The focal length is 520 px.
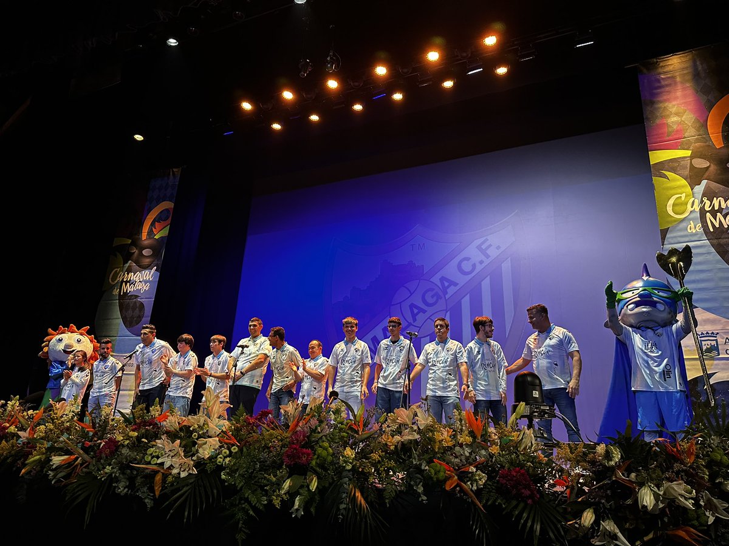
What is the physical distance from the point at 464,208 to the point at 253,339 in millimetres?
3900

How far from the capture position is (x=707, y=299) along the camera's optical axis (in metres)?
5.73

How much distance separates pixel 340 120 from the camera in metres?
9.17

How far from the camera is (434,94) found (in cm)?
834

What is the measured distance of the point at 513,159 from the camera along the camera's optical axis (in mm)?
8266

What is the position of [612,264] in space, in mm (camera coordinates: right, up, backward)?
(3398, 113, -7160)

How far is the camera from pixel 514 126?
27.2 feet

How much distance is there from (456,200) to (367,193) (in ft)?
5.50

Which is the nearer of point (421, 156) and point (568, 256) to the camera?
point (568, 256)

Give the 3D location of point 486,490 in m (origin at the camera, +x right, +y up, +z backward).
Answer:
(0.44, -0.78, -1.88)

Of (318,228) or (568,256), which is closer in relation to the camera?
(568,256)

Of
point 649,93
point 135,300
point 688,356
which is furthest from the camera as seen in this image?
point 135,300

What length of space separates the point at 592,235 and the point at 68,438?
22.5 feet

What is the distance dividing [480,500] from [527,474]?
0.20 m

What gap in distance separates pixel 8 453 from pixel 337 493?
6.11ft

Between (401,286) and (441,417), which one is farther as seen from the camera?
(401,286)

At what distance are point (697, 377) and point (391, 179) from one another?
217 inches

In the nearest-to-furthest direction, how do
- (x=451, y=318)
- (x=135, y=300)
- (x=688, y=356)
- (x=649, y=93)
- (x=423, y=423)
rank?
(x=423, y=423), (x=688, y=356), (x=649, y=93), (x=451, y=318), (x=135, y=300)

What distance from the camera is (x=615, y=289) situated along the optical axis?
7055mm

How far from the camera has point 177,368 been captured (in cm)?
720

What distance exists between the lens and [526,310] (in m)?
7.54

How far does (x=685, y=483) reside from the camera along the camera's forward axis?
1.72m

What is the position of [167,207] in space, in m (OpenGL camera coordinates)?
(-3.76, 1.25, -9.98)
